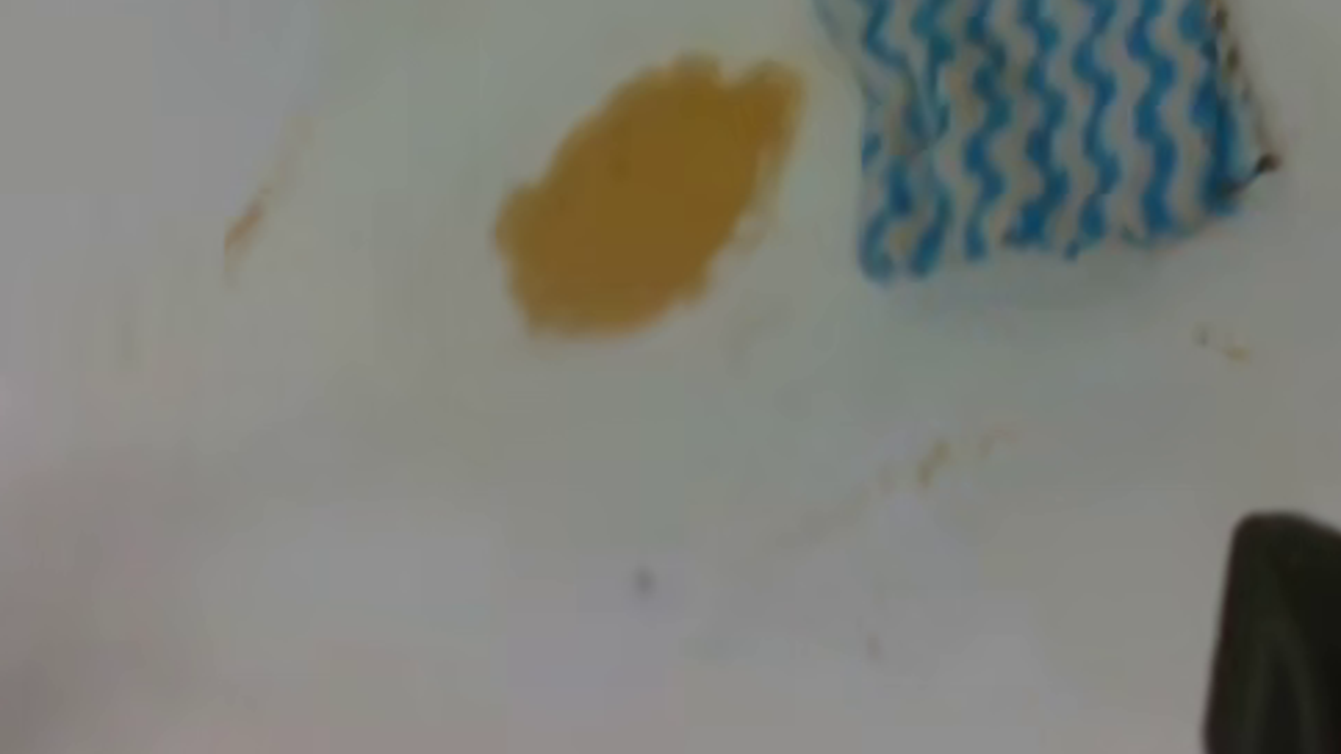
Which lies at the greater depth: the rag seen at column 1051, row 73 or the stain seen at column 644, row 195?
The stain.

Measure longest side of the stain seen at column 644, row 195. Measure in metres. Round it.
0.10 metres.

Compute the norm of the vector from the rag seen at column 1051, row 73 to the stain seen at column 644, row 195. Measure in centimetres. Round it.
12 centimetres.

